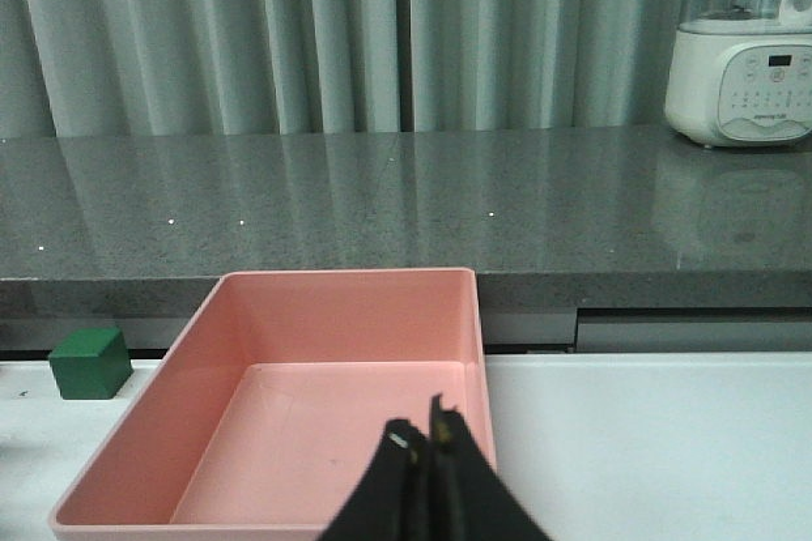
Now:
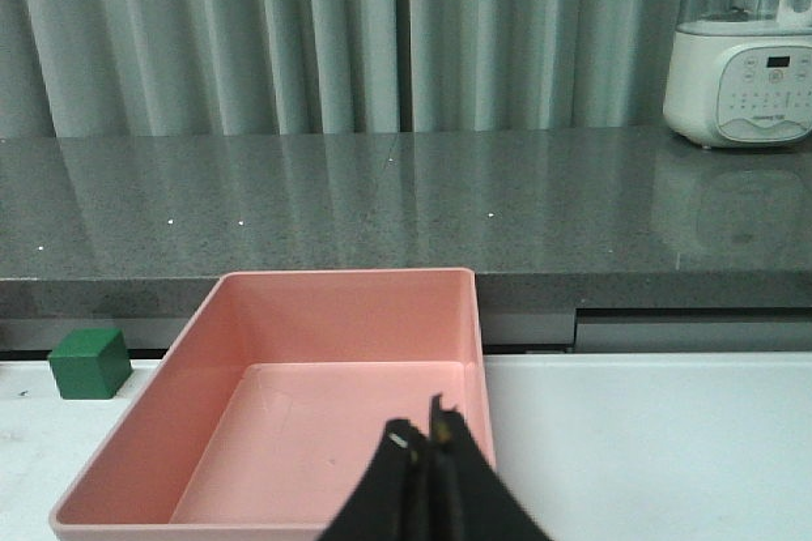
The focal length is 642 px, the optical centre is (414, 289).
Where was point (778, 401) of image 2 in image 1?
[780, 401]
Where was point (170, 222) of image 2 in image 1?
[171, 222]
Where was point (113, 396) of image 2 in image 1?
[113, 396]
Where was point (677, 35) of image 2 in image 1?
[679, 34]
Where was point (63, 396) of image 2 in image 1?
[63, 396]
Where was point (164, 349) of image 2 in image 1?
[164, 349]
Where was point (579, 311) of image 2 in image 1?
[580, 311]
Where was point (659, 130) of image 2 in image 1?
[660, 129]
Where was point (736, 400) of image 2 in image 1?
[738, 400]
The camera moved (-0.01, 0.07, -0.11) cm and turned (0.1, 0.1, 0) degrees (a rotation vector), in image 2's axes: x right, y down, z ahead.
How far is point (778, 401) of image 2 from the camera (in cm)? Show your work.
In image 1: (780, 401)
Lens distortion: small
Without the rotation = (780, 401) rotated by (-0.1, -0.1, 0) degrees = (779, 402)
Parallax in x = 779 − 778 = 1 px, too small to triangulate
Estimated depth ≈ 57.5 cm
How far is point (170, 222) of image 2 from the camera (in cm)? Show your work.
In image 1: (171, 222)
Lens distortion: small
Without the rotation = (171, 222) rotated by (-0.1, -0.1, 0) degrees = (170, 223)
Parallax in y = 223 − 222 = 1 px, too small to triangulate
Estimated depth ≈ 78.2 cm
